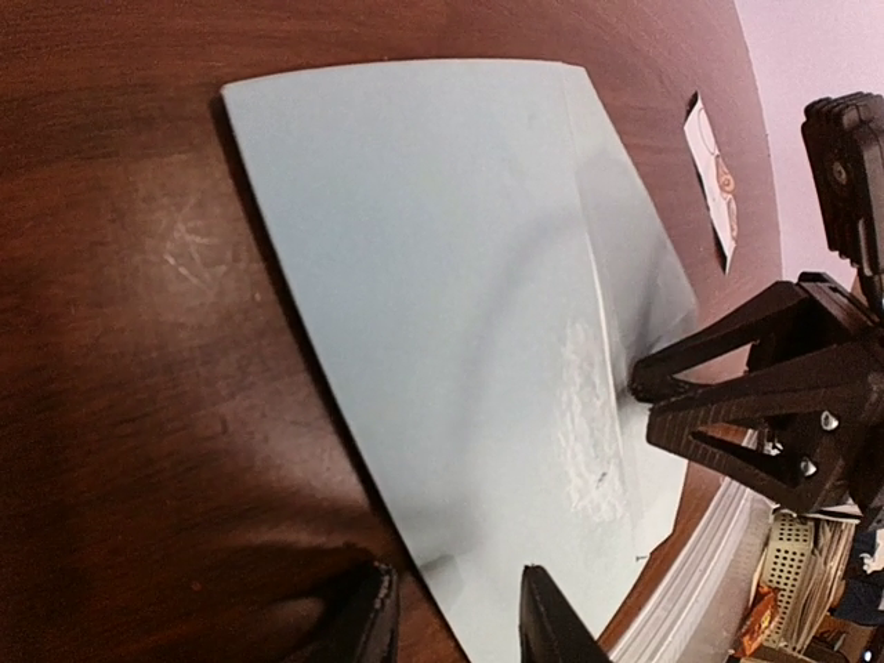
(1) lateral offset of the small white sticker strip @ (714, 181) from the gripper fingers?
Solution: The left-right offset of the small white sticker strip @ (714, 181) with respect to the end effector is 0.168 m right.
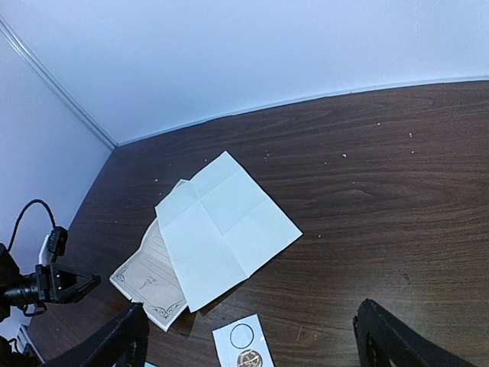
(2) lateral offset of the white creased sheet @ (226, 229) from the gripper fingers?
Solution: The left-right offset of the white creased sheet @ (226, 229) with respect to the end effector is 0.035 m left.
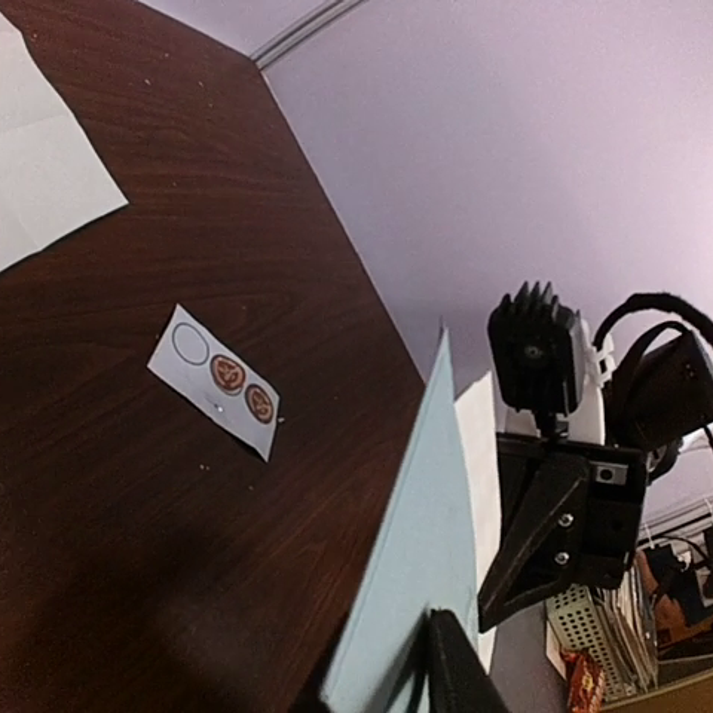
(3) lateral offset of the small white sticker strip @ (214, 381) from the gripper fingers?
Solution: The left-right offset of the small white sticker strip @ (214, 381) with respect to the end effector is 0.130 m left.
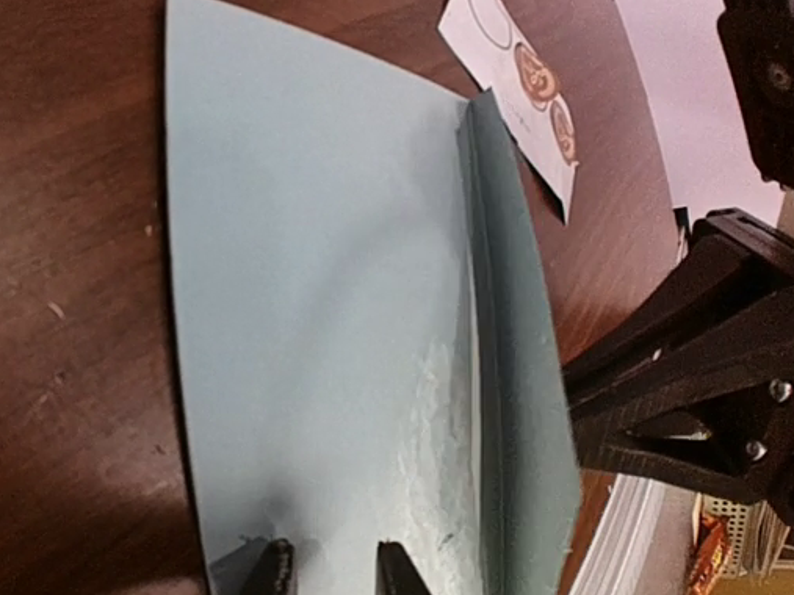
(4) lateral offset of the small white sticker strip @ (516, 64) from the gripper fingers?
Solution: The left-right offset of the small white sticker strip @ (516, 64) with respect to the end effector is 0.075 m right.
